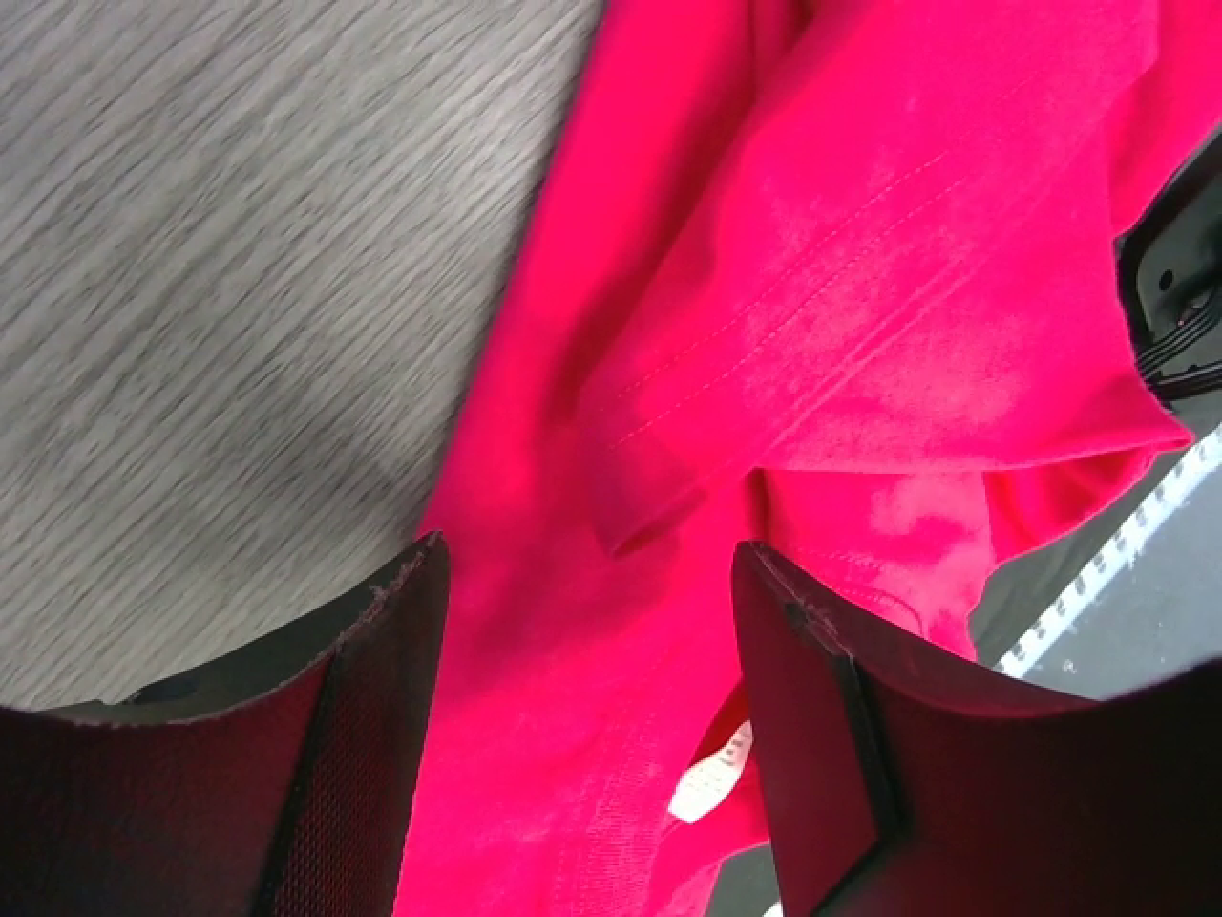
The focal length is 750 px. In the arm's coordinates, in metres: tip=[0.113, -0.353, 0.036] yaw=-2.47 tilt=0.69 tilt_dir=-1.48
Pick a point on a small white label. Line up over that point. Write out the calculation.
Small white label: at (711, 778)
Where the gripper would land: (576, 535)
Error right in the image: about 0.036 m
Error up in the image: about -0.076 m
Image right, in the arm's axes = (cos(yaw), sin(yaw)) = (cos(-2.47), sin(-2.47)) = (-0.783, -0.622)
Image up, in the arm's axes = (-sin(yaw), cos(yaw)) = (0.622, -0.783)
Move = error right * image right + error up * image up = 0.036 * (-0.783, -0.622) + (-0.076) * (0.622, -0.783) = (-0.075, 0.037) m
Target = tip + move = (0.113, -0.353) + (-0.075, 0.037) = (0.038, -0.316) m
Distance to move = sqrt((-0.075)^2 + 0.037^2) = 0.084 m
Already lined up (within 0.02 m)? 0.084 >= 0.02, so no
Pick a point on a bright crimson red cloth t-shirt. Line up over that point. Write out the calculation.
Bright crimson red cloth t-shirt: at (812, 319)
Where the gripper would land: (576, 535)
Error right in the image: about 0.040 m
Error up in the image: about 0.045 m
Image right, in the arm's axes = (cos(yaw), sin(yaw)) = (cos(-2.47), sin(-2.47)) = (-0.783, -0.622)
Image up, in the arm's axes = (-sin(yaw), cos(yaw)) = (0.622, -0.783)
Move = error right * image right + error up * image up = 0.040 * (-0.783, -0.622) + 0.045 * (0.622, -0.783) = (-0.003, -0.060) m
Target = tip + move = (0.113, -0.353) + (-0.003, -0.060) = (0.110, -0.413) m
Distance to move = sqrt((-0.003)^2 + (-0.060)^2) = 0.060 m
Already lined up (within 0.02 m)? 0.060 >= 0.02, so no
